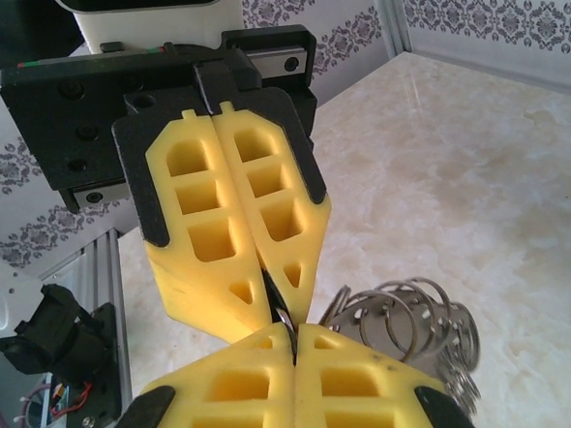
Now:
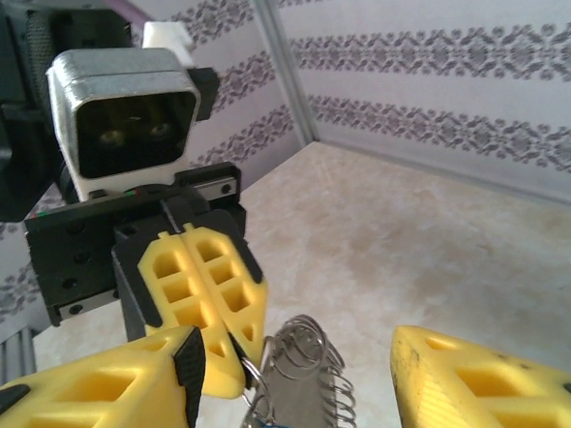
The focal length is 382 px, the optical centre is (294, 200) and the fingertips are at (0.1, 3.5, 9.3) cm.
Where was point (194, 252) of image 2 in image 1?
[229, 144]
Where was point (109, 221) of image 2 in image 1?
[123, 87]
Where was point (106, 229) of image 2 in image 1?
[119, 99]
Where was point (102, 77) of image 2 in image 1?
out of view
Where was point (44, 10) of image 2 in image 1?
out of view
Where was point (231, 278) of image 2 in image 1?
[279, 190]
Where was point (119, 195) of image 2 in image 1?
[140, 51]
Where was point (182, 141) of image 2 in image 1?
out of view
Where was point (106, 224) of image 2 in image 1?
[119, 91]
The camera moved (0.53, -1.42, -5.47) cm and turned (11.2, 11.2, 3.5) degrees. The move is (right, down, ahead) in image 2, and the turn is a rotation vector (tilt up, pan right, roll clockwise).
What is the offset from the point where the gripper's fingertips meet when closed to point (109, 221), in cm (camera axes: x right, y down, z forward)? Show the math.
Same point in image 1: (123, 87)
Lens distortion: small
Corrected for the turn = (123, 87) rotated by (-11.2, -11.2, -3.5) degrees = (27, 170)
Disparity in x = 27 - 109 = -82 px
Pixels from centre = 27 - 294 = -267 px
Depth = (focal length · move right - pixels from centre · move ahead) / disparity = (382 · 0.53 - (-267) · (-5.47)) / (-82) = (202.46 - 1460.49) / (-82) = -1258.03 / (-82) = 15.3 cm
Right of the camera = (x - centre x) · depth / focal length = (109 - 294) · 15.3 / 382 = -7.4 cm
Down from the camera = (y - centre y) · depth / focal length = (221 - 200) · 15.3 / 382 = 0.8 cm
Offset = (right, down, depth) - fingertips = (-7.4, 0.8, 15.3) - (0.1, 3.5, 9.3) = (-7.5, -2.7, 6.0) cm
Would closing now pinch that exact spot? no
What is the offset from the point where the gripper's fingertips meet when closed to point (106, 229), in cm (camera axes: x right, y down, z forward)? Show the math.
Same point in image 1: (119, 99)
Lens distortion: small
Corrected for the turn = (119, 99) rotated by (-11.2, -11.2, -3.5) degrees = (22, 183)
Disparity in x = 22 - 106 = -84 px
Pixels from centre = 22 - 294 = -272 px
Depth = (focal length · move right - pixels from centre · move ahead) / disparity = (382 · 0.53 - (-272) · (-5.47)) / (-84) = (202.46 - 1487.84) / (-84) = -1285.38 / (-84) = 15.3 cm
Right of the camera = (x - centre x) · depth / focal length = (106 - 294) · 15.3 / 382 = -7.5 cm
Down from the camera = (y - centre y) · depth / focal length = (229 - 200) · 15.3 / 382 = 1.2 cm
Offset = (right, down, depth) - fingertips = (-7.5, 1.2, 15.3) - (0.1, 3.5, 9.3) = (-7.6, -2.3, 6.0) cm
Would closing now pinch that exact spot? no
